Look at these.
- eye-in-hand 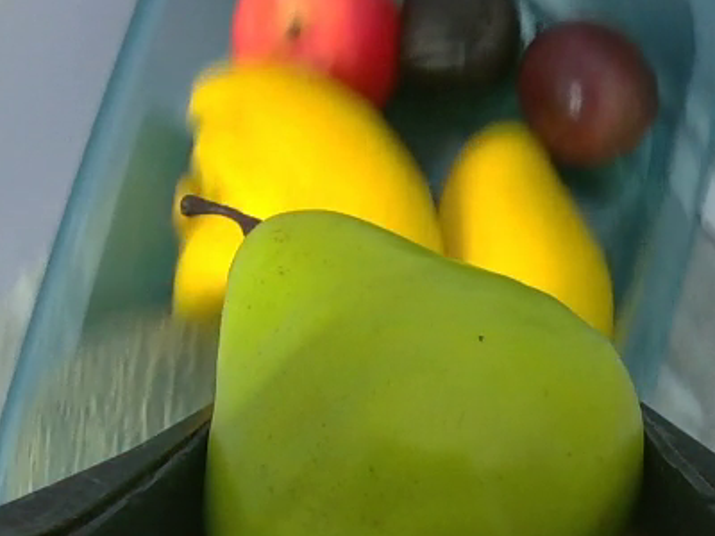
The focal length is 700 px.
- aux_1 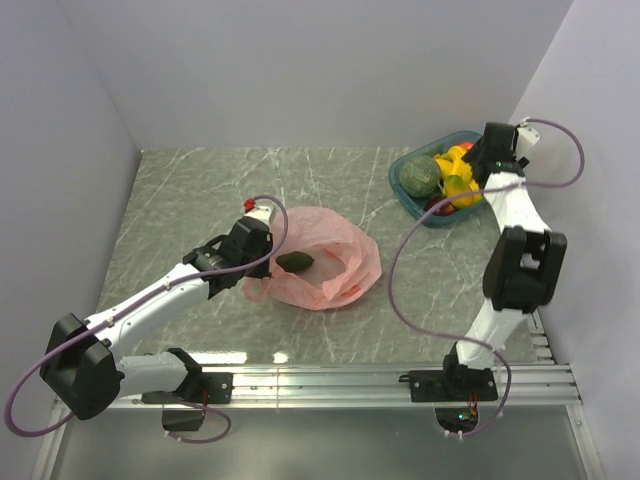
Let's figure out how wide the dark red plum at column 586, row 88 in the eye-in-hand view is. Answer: 52 millimetres
